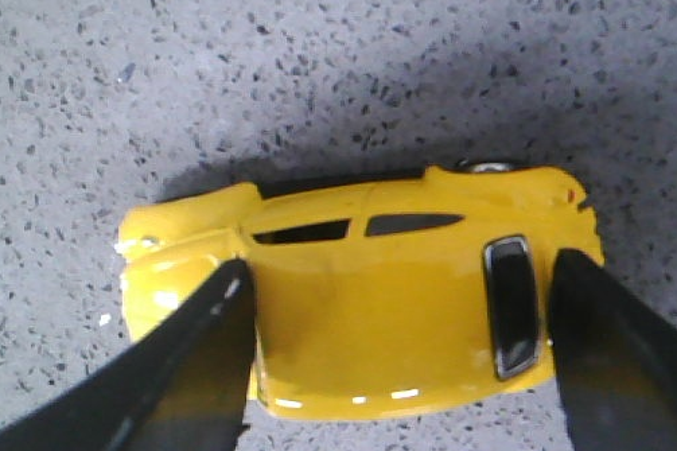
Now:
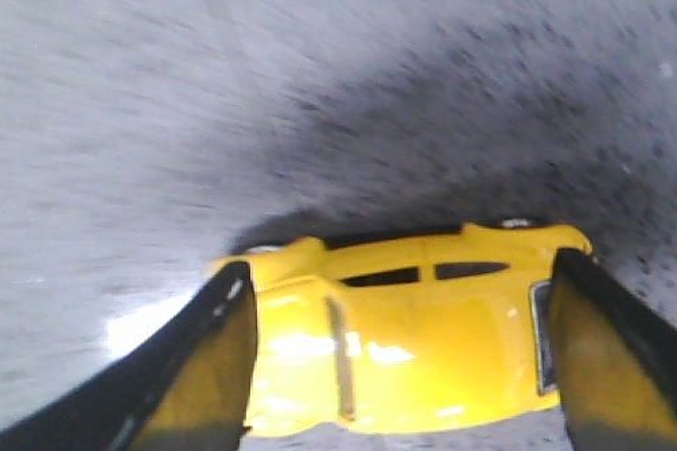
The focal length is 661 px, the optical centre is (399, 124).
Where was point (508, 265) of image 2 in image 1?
moved
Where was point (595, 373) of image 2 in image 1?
on the gripper
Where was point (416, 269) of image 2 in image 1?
moved
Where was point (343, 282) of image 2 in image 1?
moved
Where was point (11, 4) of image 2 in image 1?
out of view
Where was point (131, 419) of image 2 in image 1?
on the gripper
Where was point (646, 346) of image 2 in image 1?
on the gripper
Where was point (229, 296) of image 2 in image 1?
on the gripper
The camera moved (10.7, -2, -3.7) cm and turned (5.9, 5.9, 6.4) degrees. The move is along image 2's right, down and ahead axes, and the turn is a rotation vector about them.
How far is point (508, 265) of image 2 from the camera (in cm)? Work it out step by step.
Match in image 1: it moved, so can't triangulate
Depth by eye ≈ 15.9 cm
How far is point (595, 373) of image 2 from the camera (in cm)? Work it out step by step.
Match in image 1: it moves with the camera, so can't triangulate
Depth by eye ≈ 9.2 cm
